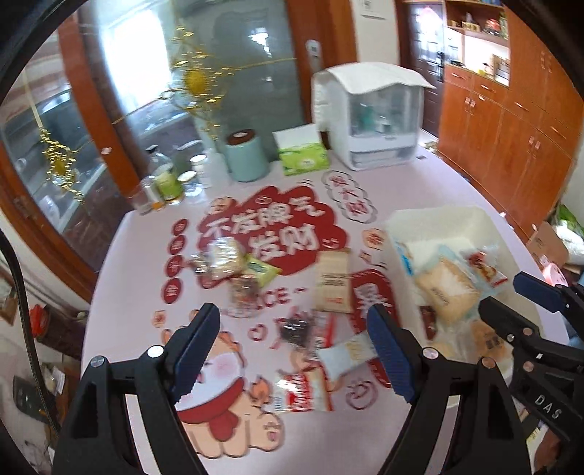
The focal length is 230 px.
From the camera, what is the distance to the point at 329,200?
52.0cm

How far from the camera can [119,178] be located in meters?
0.57

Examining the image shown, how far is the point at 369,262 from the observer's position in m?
0.40

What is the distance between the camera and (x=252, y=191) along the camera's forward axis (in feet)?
1.95

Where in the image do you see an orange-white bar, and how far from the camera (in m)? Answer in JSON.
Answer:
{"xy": [350, 353], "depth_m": 0.284}

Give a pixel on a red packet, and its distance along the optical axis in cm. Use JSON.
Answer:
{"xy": [303, 393], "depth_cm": 26.2}

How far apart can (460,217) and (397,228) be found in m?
0.15

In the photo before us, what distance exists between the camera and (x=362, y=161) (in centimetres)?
56.0

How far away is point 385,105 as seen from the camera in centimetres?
45.6

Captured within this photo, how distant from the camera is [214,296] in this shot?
397 millimetres

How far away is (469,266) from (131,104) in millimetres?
919

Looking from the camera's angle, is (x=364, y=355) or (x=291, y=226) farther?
(x=291, y=226)

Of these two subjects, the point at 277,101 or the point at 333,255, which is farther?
the point at 277,101

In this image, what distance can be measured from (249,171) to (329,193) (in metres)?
0.23

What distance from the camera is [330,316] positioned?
1.126 feet

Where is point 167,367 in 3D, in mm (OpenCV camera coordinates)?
(-44, 43, 64)

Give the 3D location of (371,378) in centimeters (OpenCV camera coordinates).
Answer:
(11.6, 18.8, 26.9)

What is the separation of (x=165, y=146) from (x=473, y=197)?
3.042ft

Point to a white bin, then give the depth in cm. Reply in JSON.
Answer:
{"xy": [482, 219], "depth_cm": 32.8}

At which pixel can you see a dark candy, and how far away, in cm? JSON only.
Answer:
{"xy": [296, 331], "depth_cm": 33.5}

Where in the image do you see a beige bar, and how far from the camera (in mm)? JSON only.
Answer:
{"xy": [331, 280], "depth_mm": 370}

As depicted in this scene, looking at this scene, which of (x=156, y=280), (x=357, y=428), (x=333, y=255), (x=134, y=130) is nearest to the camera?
(x=357, y=428)
